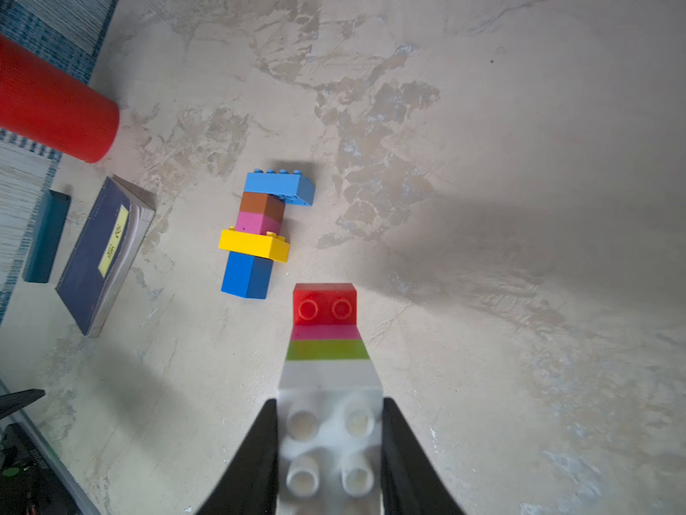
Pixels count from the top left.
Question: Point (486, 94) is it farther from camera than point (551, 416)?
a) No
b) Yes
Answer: b

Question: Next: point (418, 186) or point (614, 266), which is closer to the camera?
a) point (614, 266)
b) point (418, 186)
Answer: a

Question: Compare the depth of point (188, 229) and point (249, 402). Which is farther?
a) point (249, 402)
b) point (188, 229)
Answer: b

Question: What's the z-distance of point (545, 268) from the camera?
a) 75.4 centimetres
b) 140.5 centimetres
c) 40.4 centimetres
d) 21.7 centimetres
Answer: d

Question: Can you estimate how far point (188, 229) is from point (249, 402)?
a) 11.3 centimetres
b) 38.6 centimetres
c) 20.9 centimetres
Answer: c

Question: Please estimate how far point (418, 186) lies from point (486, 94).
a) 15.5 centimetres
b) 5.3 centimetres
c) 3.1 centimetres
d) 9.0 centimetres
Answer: d

